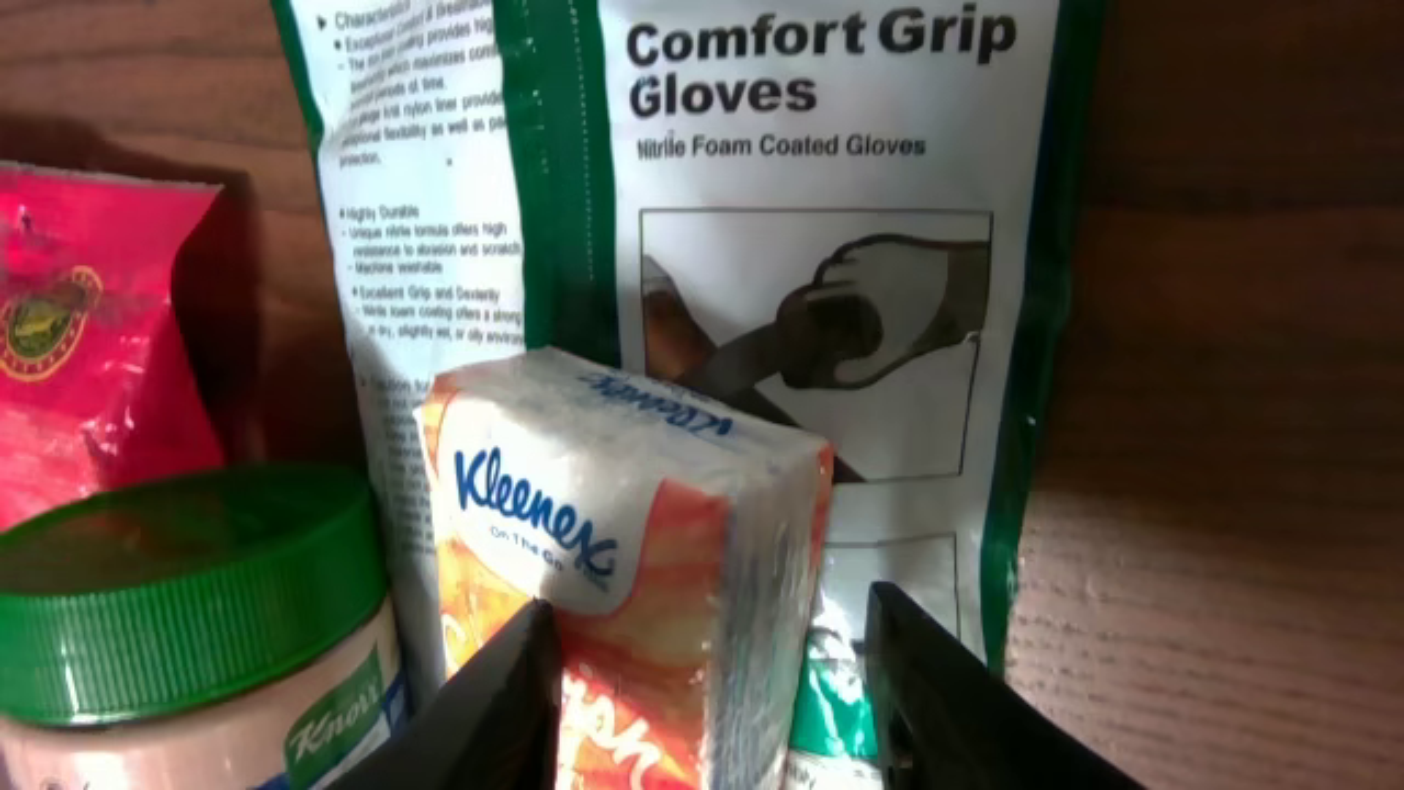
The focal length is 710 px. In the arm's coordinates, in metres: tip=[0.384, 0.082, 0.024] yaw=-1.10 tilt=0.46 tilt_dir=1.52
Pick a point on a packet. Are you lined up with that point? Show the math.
Packet: pixel (104, 424)
Where the gripper would land: (693, 653)
Gap right in the image ≈ -0.139 m
Gap up in the image ≈ 0.016 m
Image right, in the arm's axes = (cos(yaw), sin(yaw)) = (cos(-1.10), sin(-1.10)) = (0.454, -0.891)
Image up, in the arm's axes = (-sin(yaw), cos(yaw)) = (0.891, 0.454)
Move = gap right × image right + gap up × image up = -0.139 × (0.454, -0.891) + 0.016 × (0.891, 0.454) = (-0.049, 0.131) m
Goal = tip + move = (0.384, 0.082) + (-0.049, 0.131) = (0.335, 0.213) m
Length of the move = √((-0.049)² + 0.131²) = 0.140 m
Lined up (within 0.02 m)? 0.140 ≥ 0.02, so no
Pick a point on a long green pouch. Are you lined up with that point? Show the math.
Long green pouch: pixel (797, 156)
Where the gripper would land: (693, 653)
Gap right in the image ≈ 0.007 m
Gap up in the image ≈ 0.065 m
Image right, in the arm's axes = (cos(yaw), sin(yaw)) = (cos(-1.10), sin(-1.10)) = (0.454, -0.891)
Image up, in the arm's axes = (-sin(yaw), cos(yaw)) = (0.891, 0.454)
Move = gap right × image right + gap up × image up = 0.007 × (0.454, -0.891) + 0.065 × (0.891, 0.454) = (0.061, 0.023) m
Goal = tip + move = (0.384, 0.082) + (0.061, 0.023) = (0.445, 0.105) m
Length of the move = √(0.061² + 0.023²) = 0.065 m
Lined up (within 0.02 m)? 0.065 ≥ 0.02, so no
